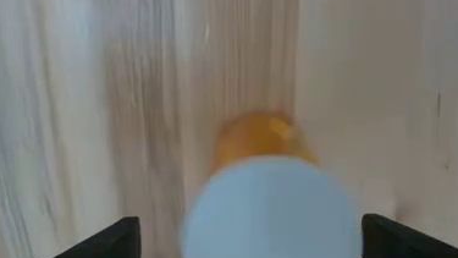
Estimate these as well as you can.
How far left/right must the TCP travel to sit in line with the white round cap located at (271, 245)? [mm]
right: 4
